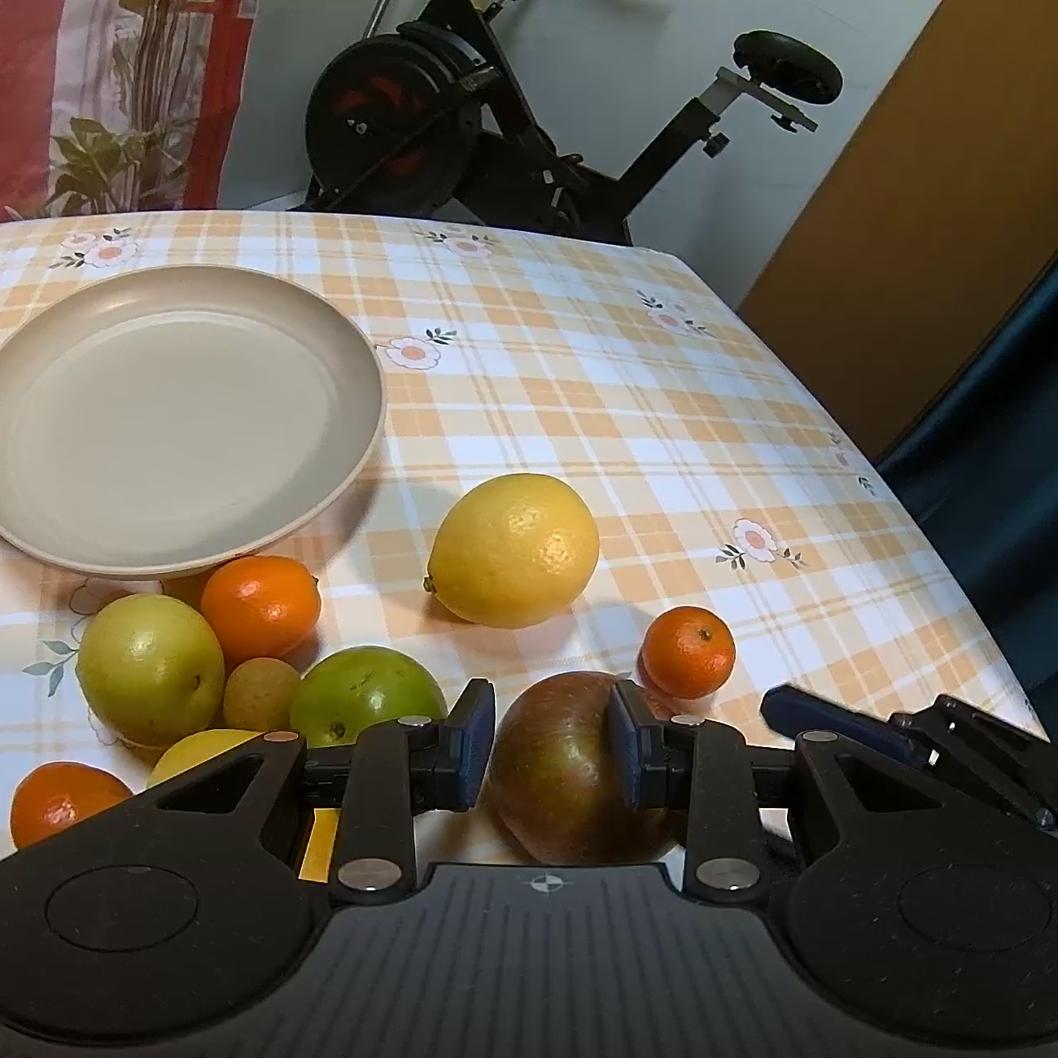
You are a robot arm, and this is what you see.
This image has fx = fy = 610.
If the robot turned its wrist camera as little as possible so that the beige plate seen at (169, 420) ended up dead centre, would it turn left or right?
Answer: left
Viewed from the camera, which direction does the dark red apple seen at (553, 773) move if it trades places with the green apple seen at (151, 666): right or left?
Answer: left
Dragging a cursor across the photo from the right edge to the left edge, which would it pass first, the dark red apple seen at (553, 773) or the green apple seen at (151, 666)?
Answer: the dark red apple
